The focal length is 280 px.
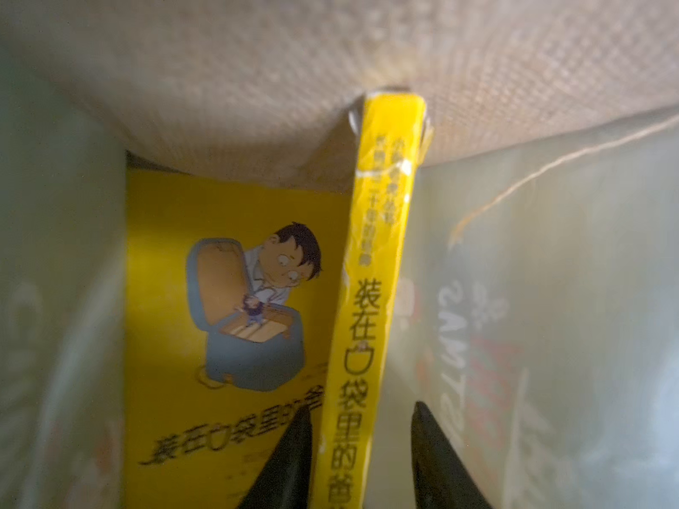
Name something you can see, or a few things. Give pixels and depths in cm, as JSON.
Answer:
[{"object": "upright yellow book", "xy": [378, 273], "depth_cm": 6.6}]

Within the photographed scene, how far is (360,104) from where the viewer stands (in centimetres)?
6.9

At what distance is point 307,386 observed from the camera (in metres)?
0.198

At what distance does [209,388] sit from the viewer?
179 millimetres

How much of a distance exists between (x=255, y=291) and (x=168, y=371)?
0.062 meters

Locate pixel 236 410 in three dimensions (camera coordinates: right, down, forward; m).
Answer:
(-0.064, 0.092, 0.185)

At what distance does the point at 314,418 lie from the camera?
19.9cm

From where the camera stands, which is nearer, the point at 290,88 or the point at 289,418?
the point at 290,88

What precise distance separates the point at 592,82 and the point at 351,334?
0.078 m

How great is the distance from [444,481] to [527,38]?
0.087 meters

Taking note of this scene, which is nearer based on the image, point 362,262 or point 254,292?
point 362,262

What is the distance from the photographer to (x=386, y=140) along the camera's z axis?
0.200 ft

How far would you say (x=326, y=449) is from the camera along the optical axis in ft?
0.229

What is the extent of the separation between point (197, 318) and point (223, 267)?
0.031 m

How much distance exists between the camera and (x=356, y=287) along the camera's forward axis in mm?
67

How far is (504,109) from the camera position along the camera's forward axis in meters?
0.070

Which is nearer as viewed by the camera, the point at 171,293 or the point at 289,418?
the point at 171,293

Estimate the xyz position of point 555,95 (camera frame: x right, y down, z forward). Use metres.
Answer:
(0.052, -0.036, 0.065)
